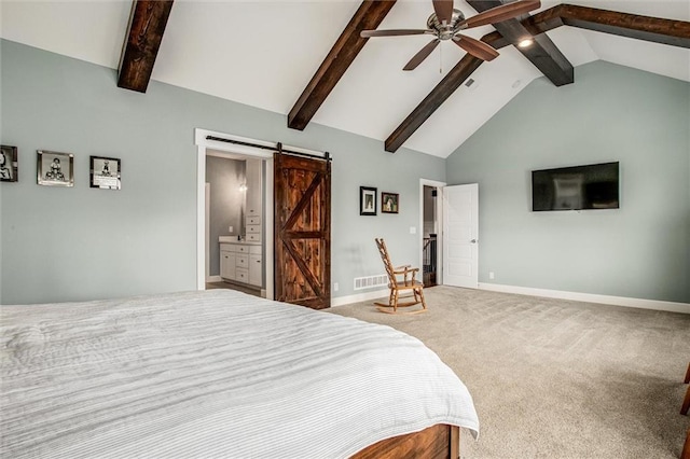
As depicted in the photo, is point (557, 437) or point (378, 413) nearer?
point (378, 413)

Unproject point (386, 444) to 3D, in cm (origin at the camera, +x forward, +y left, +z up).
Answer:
(105, -12, -65)

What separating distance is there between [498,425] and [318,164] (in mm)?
3787

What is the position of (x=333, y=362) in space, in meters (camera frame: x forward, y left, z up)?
(1.07, 0.03, -0.41)

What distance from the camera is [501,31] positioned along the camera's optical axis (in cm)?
412

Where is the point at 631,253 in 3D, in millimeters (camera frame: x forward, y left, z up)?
(5148, -4228, -358)

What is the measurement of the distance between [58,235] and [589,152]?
6.95 metres

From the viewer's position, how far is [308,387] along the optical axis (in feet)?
3.03

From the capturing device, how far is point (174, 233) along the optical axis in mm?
3662

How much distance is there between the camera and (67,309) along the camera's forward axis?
1.79 metres

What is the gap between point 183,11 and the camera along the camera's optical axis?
10.2 ft

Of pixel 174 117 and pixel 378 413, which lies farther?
pixel 174 117

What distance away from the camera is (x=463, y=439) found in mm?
1922

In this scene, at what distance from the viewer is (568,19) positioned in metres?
4.09

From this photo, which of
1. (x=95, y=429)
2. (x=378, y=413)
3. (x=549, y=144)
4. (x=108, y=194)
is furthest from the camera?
(x=549, y=144)

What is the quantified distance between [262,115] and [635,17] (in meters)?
4.29

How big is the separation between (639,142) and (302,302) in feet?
17.7

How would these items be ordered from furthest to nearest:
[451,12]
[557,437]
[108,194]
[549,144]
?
[549,144] → [108,194] → [451,12] → [557,437]

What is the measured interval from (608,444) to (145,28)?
13.9 ft

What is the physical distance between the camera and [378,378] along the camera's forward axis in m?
1.06

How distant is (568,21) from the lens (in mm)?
4117

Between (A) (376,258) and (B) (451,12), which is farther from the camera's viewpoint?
(A) (376,258)

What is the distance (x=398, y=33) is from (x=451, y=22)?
44 cm
